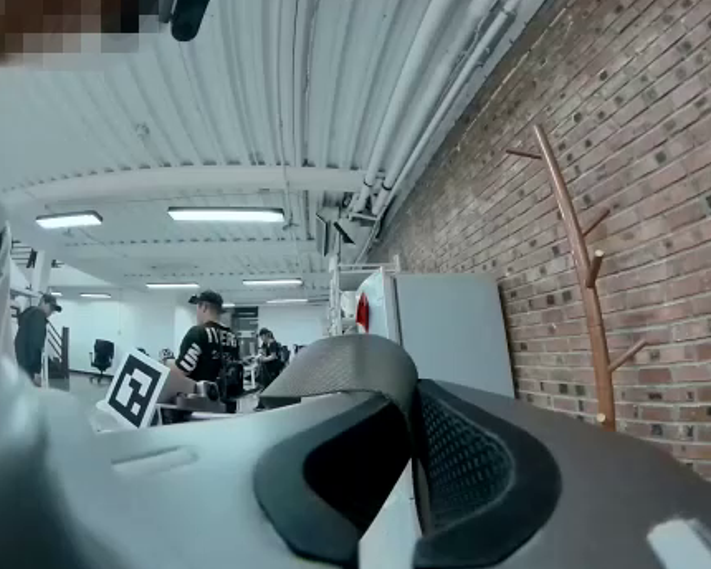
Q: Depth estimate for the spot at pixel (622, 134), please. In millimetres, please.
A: 383 millimetres
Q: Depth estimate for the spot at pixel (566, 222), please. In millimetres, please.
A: 383 millimetres
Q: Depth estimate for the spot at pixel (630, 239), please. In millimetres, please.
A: 422 millimetres
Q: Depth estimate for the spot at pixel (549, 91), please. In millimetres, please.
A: 611 millimetres
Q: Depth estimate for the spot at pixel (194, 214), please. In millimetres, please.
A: 2411 millimetres
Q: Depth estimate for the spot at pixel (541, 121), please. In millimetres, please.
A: 686 millimetres
